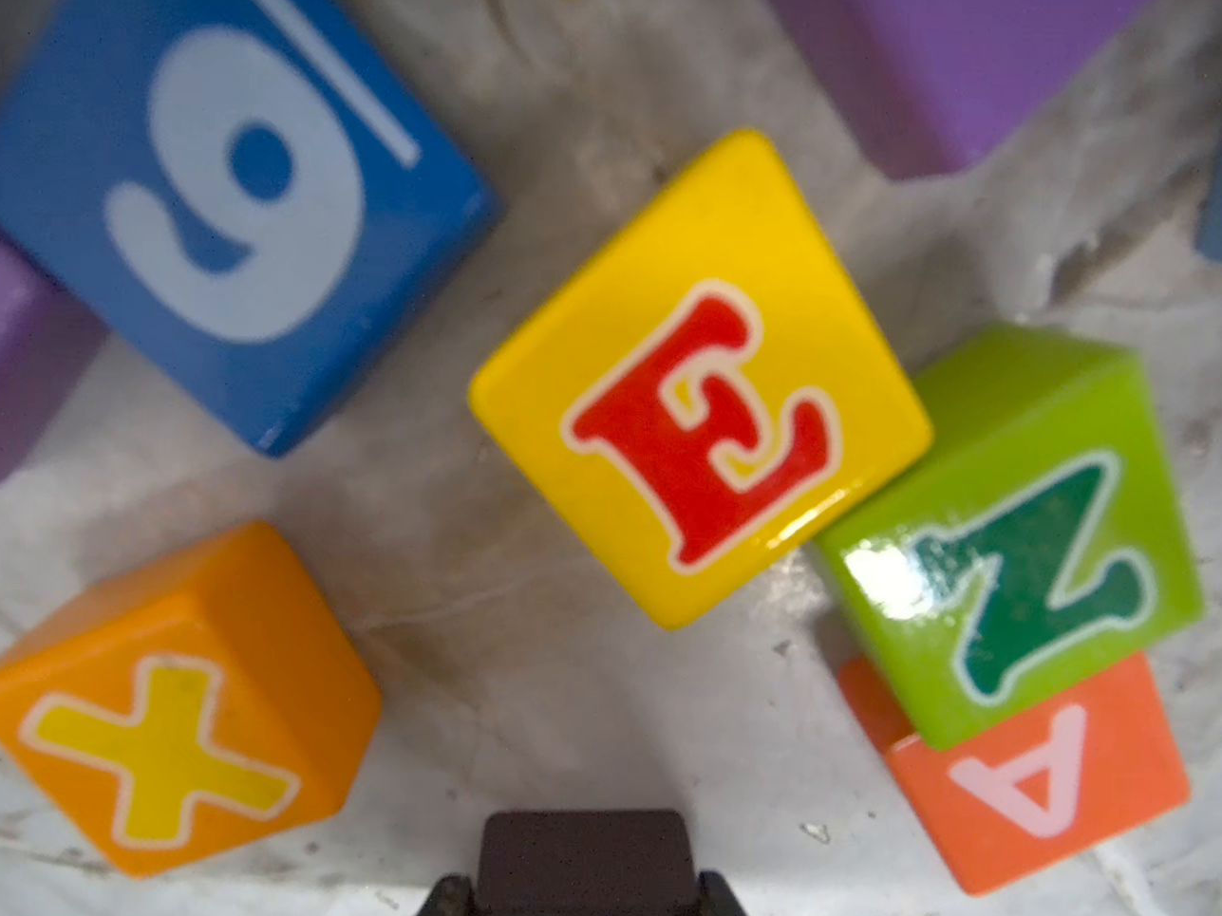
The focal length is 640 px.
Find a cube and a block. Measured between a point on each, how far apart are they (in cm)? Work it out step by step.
Cube: pixel (182, 705), depth ≈ 6.2 cm
Block: pixel (702, 405), depth ≈ 5.1 cm
Offset in the image plane ≈ 5.5 cm
Depth offset = 6.2 − 5.1 = 1.1 cm
Distance = √(offset in the image plane² + depth offset²) = √(5.5² + 1.1²) = 5.6 cm
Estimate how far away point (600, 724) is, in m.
0.09
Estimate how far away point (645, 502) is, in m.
0.06
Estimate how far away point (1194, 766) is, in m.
0.10
